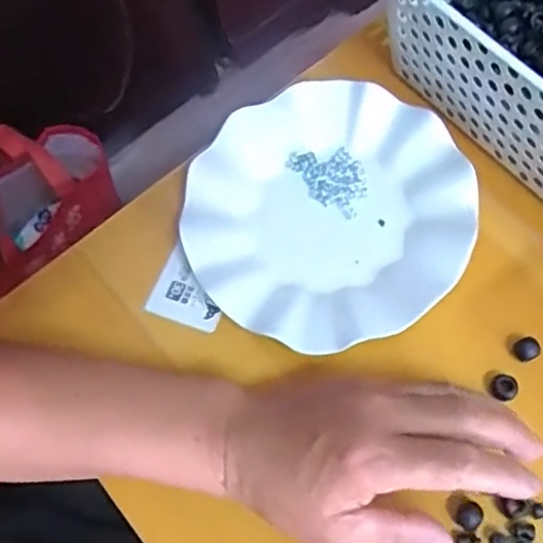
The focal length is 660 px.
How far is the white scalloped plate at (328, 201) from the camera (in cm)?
42.8
